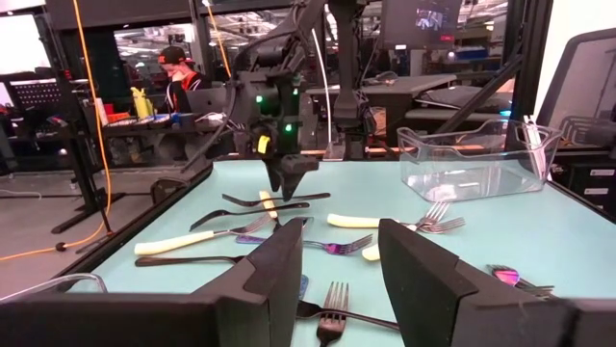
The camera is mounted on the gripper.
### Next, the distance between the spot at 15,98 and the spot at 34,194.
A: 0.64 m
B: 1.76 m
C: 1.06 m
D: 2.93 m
B

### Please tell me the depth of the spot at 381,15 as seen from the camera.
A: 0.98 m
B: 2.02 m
A

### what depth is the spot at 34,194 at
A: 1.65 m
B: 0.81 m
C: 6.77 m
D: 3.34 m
D

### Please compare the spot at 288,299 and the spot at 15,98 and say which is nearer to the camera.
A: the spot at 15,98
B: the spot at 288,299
B

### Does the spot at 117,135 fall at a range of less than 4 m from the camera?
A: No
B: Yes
B

